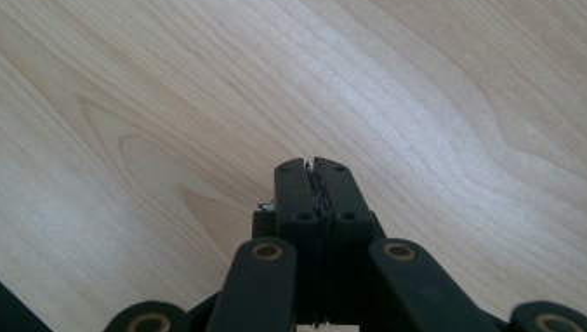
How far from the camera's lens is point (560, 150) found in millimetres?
185

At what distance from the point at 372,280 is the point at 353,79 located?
13.3 centimetres

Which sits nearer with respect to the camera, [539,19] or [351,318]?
[351,318]

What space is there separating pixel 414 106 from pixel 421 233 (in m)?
0.062

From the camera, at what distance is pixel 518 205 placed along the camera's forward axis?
0.185m

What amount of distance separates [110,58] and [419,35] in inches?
6.09

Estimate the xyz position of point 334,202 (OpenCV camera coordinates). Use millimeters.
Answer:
(10, 9, 90)

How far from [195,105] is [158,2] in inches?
2.19

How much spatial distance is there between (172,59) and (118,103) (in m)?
0.035

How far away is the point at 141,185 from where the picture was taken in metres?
0.188

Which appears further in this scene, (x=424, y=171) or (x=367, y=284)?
(x=424, y=171)

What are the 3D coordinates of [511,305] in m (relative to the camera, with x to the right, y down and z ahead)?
(0.105, 0.067, 0.186)

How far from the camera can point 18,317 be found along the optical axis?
212 mm

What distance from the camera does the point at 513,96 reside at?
185 mm

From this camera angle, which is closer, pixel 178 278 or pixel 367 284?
pixel 367 284

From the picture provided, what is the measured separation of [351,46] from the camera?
18.6 cm

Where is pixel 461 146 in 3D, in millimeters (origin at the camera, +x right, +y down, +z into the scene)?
(81, -9, 185)

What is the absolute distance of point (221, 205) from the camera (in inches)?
7.37

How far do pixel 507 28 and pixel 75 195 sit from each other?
0.230 m

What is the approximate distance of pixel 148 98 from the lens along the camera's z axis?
0.188m

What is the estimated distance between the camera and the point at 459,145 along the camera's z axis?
18.5 cm
